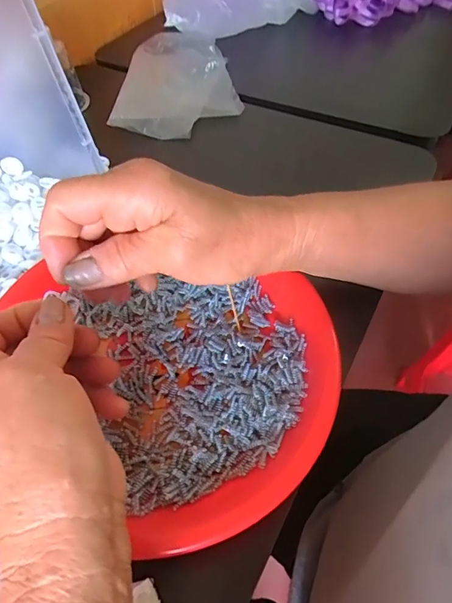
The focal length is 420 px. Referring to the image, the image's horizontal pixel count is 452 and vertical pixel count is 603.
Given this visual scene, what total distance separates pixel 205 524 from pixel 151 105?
0.439m

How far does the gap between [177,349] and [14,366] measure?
0.134 meters

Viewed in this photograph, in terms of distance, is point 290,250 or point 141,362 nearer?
point 290,250

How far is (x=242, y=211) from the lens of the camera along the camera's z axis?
0.221 metres

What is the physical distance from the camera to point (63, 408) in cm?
16.8

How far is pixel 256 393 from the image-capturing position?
0.889 feet

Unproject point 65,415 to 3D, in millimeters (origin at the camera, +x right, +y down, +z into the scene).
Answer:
(-63, 45, 166)

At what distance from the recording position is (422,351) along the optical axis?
1.127m

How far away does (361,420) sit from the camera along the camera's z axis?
0.419 metres

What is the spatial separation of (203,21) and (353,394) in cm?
52.7

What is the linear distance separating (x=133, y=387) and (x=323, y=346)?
0.128 metres

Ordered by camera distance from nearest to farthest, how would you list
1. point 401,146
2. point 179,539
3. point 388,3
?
point 179,539 < point 401,146 < point 388,3

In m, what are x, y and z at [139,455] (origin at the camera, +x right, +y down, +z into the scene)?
(-0.051, 0.091, 0.252)

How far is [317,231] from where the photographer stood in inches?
9.60

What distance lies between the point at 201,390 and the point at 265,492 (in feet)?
0.250

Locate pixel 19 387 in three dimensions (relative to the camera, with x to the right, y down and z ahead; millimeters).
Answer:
(-79, 33, 164)

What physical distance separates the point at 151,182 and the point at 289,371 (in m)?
0.149

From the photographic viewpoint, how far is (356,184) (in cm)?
56.2

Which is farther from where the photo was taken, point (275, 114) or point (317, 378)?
point (275, 114)

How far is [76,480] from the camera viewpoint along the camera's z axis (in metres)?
0.157

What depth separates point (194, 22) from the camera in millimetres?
574

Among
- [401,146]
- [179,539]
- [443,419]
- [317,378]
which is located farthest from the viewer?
[401,146]
